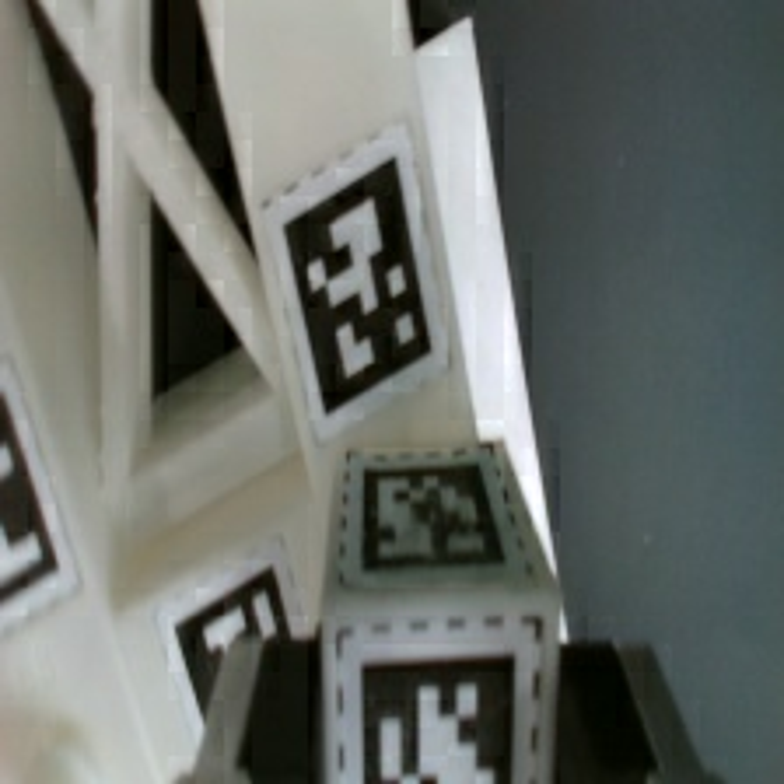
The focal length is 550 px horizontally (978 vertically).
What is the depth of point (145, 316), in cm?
10.8
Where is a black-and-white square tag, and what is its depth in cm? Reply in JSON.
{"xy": [351, 253], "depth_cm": 9.1}
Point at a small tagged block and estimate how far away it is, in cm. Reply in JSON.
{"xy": [439, 638], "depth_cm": 6.6}
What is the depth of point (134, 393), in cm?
10.5
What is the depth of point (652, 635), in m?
0.221
